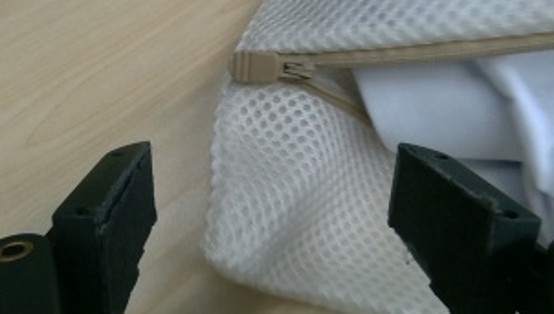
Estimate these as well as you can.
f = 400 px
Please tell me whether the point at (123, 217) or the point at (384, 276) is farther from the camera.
That's the point at (384, 276).
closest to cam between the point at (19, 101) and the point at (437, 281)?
The point at (437, 281), by the look of it.
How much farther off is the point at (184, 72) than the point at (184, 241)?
That's about 0.030 meters.
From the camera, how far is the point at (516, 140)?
Estimated at 0.150 meters.
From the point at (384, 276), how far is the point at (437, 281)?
~0.053 meters
